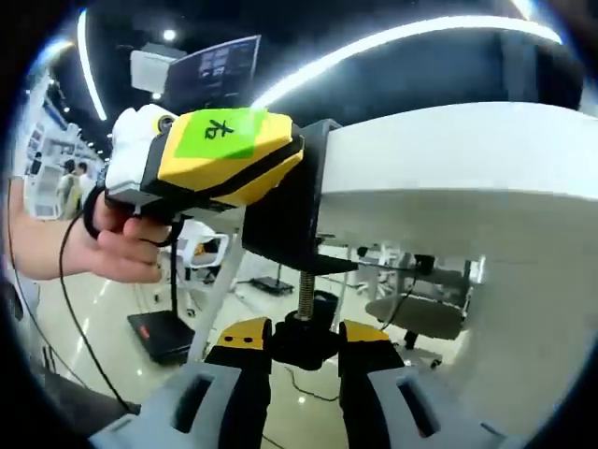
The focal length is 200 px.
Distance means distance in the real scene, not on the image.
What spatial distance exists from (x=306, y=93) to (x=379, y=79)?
1.172 m

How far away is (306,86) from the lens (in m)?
2.454

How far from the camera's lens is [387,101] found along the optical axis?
236.2 cm

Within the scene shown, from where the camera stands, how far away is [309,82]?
2.360m

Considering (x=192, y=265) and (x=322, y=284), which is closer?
(x=192, y=265)

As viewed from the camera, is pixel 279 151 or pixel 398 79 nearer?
pixel 279 151

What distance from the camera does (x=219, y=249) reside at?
1.382 m

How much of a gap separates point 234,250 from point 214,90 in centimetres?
75.0

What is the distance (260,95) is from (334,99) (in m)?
1.203

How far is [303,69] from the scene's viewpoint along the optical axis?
1822mm

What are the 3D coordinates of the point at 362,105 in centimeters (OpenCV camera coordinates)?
(84.8, -189.1, 261.9)

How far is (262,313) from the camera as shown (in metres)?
1.441

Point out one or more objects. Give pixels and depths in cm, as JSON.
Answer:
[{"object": "black clamp fixture", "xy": [289, 218], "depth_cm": 7.2}, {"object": "black knob", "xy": [305, 340], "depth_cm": 8.8}, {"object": "threaded screw", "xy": [305, 295], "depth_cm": 9.5}, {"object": "table leg", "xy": [213, 298], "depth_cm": 67.3}]

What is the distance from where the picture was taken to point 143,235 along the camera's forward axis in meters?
0.114

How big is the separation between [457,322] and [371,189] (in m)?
0.997

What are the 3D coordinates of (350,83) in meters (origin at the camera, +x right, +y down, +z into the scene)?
(0.600, -1.995, 2.217)

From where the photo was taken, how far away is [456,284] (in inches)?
33.94

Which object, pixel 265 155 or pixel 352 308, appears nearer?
pixel 265 155
